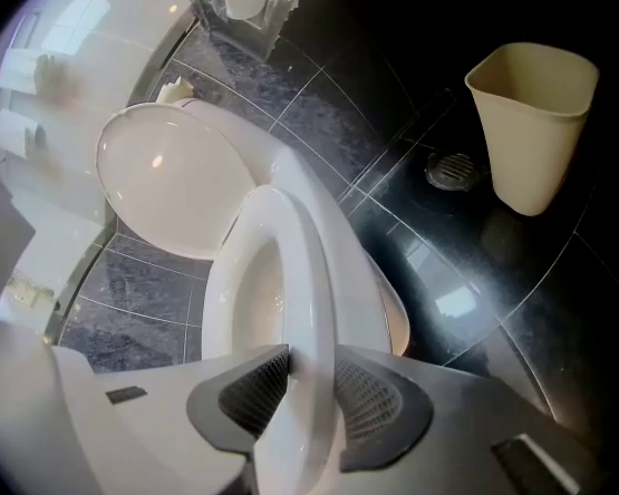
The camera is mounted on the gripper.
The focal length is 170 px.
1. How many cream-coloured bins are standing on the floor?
One bin
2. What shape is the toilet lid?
The toilet lid is a rounded oval.
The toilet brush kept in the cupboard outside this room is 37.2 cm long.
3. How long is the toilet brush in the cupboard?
The toilet brush is 37.2 cm long.
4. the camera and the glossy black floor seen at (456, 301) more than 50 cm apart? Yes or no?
No.
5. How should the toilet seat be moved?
Grip its rim and swing it slowly on its hinge
